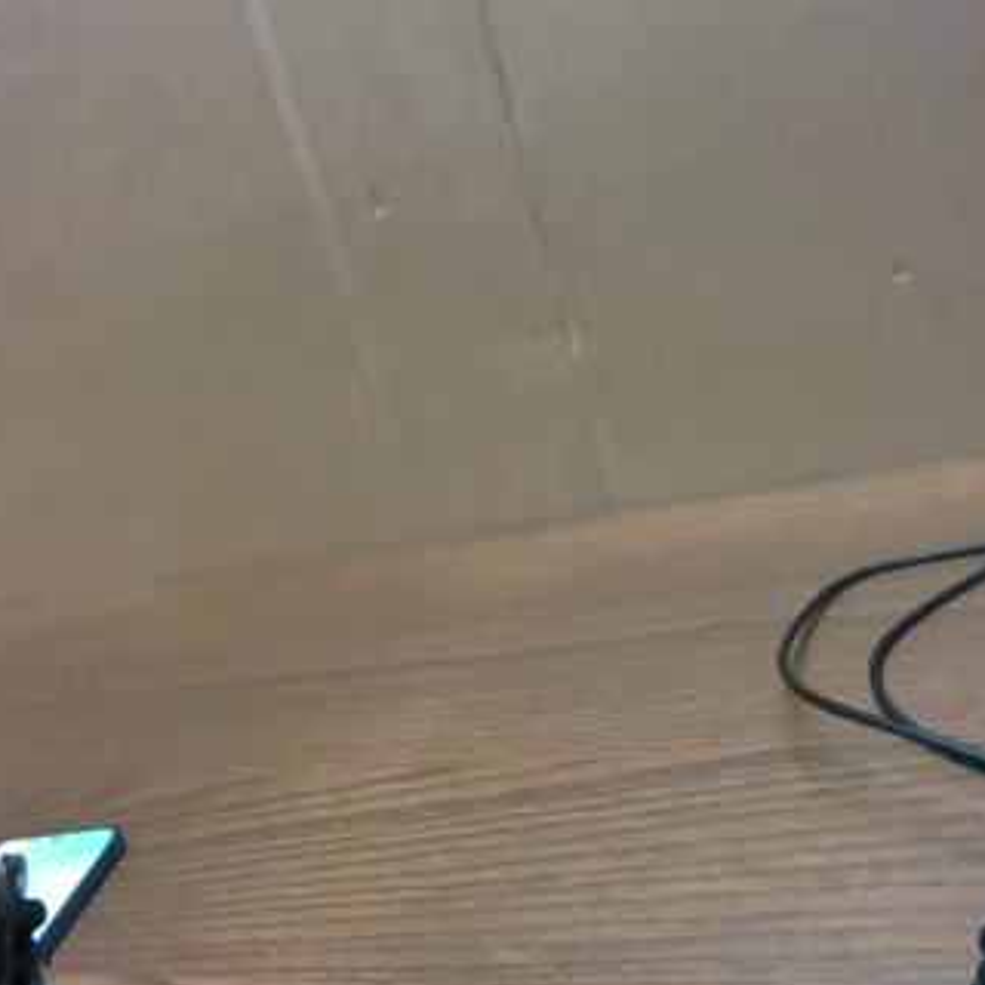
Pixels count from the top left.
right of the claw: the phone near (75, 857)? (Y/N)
N

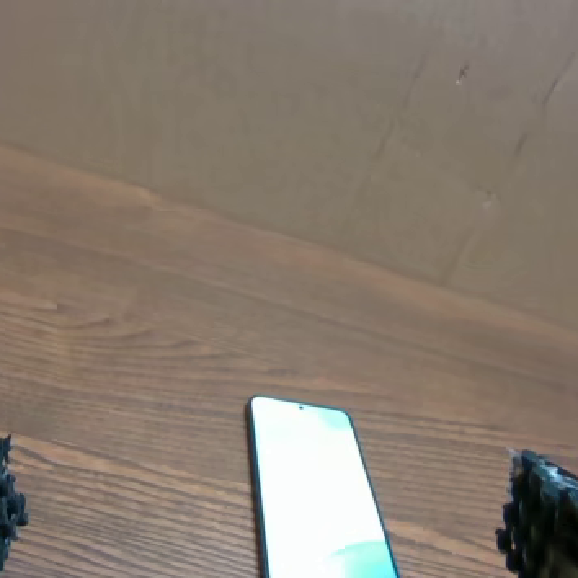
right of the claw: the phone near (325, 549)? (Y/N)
Y

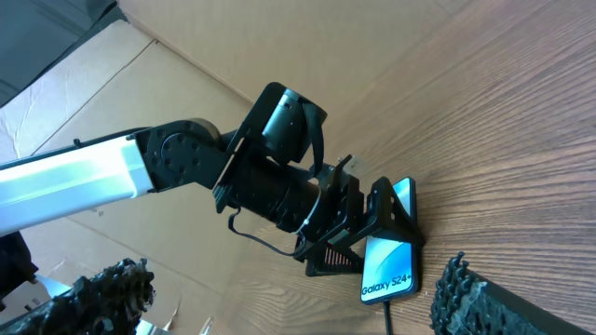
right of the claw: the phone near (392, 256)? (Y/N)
Y

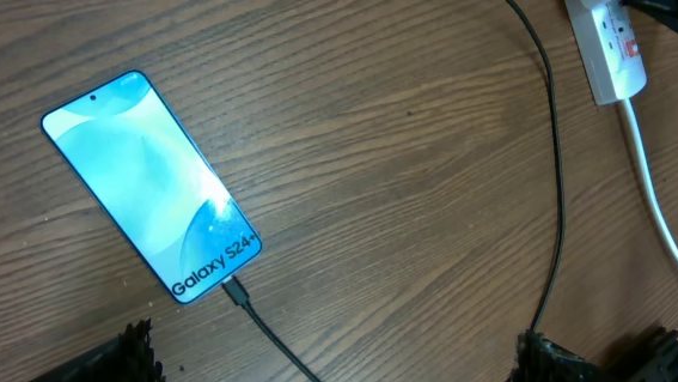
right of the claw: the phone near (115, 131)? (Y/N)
N

